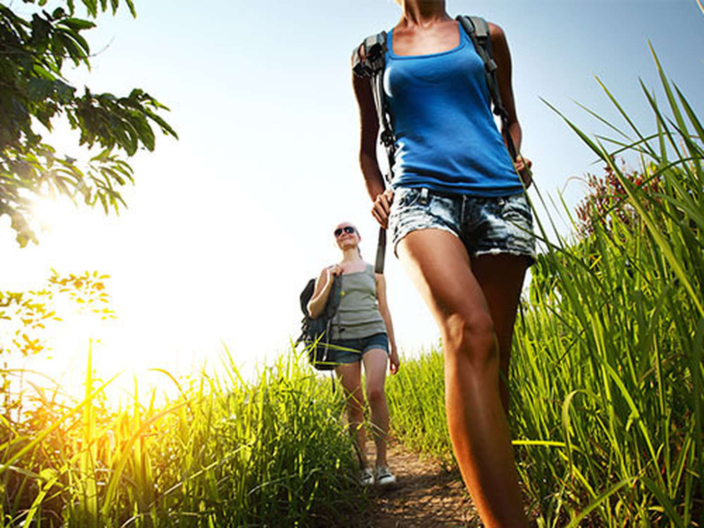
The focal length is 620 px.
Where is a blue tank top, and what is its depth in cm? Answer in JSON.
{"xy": [446, 124], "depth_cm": 180.3}
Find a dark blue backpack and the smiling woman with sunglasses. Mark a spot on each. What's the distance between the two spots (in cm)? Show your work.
Dark blue backpack: at (319, 326), depth ≈ 369.3 cm
Smiling woman with sunglasses: at (361, 344), depth ≈ 370.1 cm
Offset across the image ≈ 26.8 cm
Depth offset = 370.1 - 369.3 = 0.8 cm
Straight-line distance = √(offset across the image² + depth offset²) = √(26.8² + 0.8²) = 26.8 cm
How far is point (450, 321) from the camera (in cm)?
150.4
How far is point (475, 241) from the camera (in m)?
1.76
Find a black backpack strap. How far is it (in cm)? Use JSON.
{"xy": [375, 73], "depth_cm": 191.7}
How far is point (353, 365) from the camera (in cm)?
366.5
